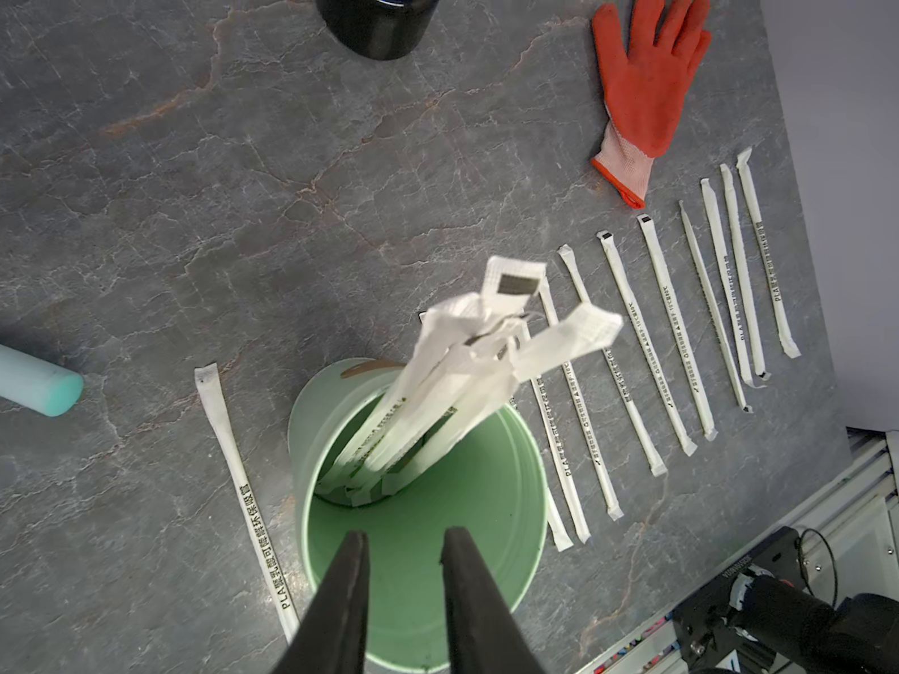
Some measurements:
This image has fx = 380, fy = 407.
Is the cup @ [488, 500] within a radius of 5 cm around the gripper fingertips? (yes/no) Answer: No.
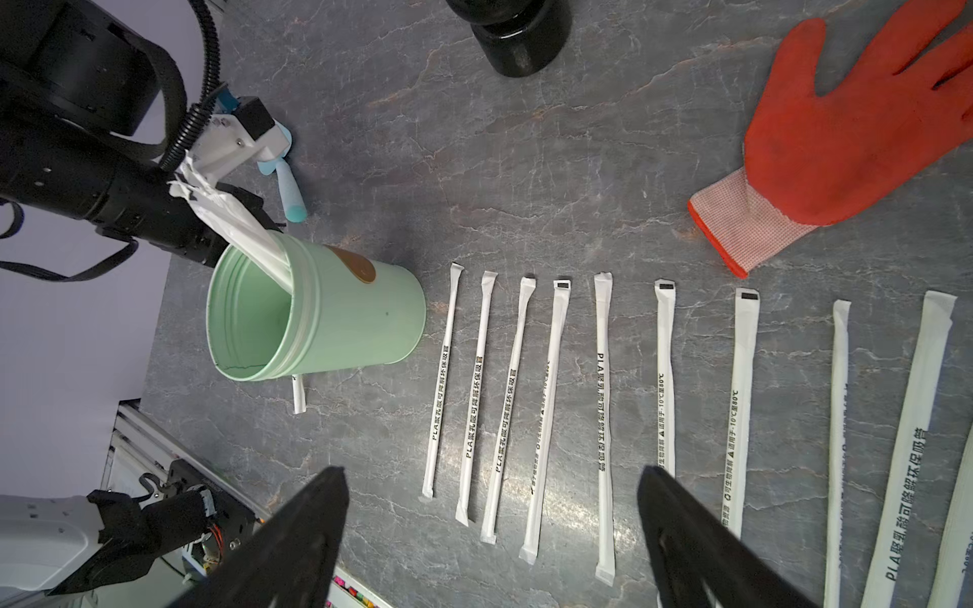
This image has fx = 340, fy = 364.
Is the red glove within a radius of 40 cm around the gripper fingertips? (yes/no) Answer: Yes.
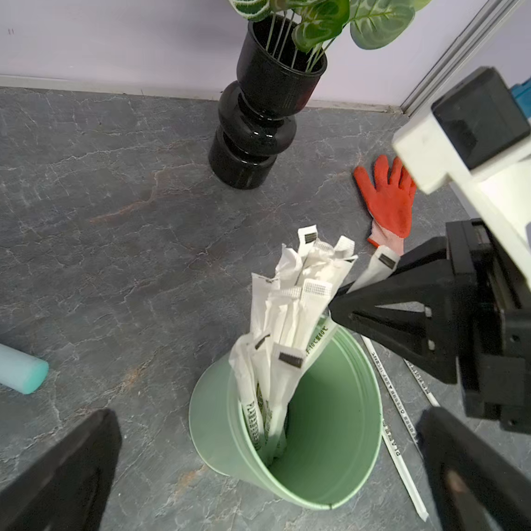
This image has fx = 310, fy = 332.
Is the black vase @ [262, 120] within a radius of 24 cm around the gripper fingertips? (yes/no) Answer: No.
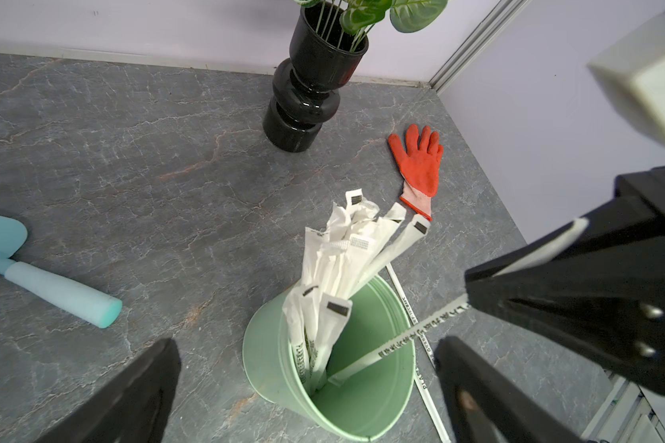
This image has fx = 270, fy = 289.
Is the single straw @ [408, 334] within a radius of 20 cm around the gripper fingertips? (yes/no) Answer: Yes.
